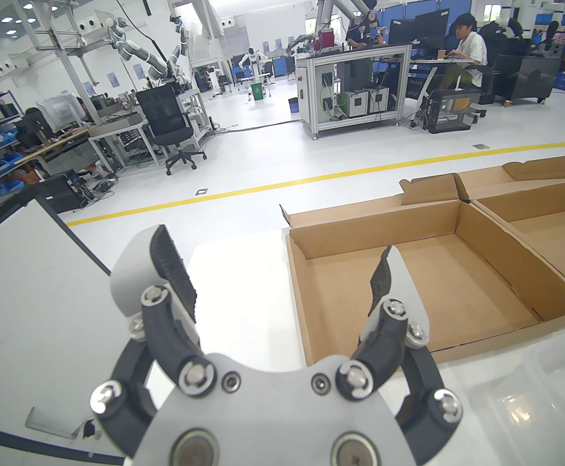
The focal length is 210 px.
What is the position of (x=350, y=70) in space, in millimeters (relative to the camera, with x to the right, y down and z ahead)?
(1008, -2215, 2721)

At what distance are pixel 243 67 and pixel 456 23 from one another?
521.5 centimetres

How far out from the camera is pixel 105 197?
8.675 ft

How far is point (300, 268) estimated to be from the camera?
0.33m

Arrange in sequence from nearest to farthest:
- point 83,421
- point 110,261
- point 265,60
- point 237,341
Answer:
1. point 237,341
2. point 83,421
3. point 110,261
4. point 265,60

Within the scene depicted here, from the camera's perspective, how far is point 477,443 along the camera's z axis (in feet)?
0.58

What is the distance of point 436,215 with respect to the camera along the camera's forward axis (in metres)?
0.37

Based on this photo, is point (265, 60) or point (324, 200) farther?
point (265, 60)

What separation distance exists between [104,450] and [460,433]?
501 millimetres

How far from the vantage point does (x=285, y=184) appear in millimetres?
2076

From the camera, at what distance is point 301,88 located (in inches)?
110.65

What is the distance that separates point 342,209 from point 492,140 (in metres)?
2.74

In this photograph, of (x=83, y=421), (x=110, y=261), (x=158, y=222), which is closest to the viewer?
(x=83, y=421)

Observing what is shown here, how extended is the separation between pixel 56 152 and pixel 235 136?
249.0 centimetres

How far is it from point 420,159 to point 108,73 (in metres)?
6.66

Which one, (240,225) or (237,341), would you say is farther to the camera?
(240,225)

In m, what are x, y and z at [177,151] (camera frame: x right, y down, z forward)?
(-1.492, -1.294, 3.182)

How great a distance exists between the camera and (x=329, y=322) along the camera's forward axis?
303 mm

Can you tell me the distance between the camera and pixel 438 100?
7.202 ft

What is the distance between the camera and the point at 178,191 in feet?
7.76

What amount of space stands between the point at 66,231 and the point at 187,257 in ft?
3.73

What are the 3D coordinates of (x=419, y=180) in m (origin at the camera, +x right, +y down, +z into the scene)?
(0.337, -0.129, 0.479)

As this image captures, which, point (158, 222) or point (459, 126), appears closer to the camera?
point (158, 222)
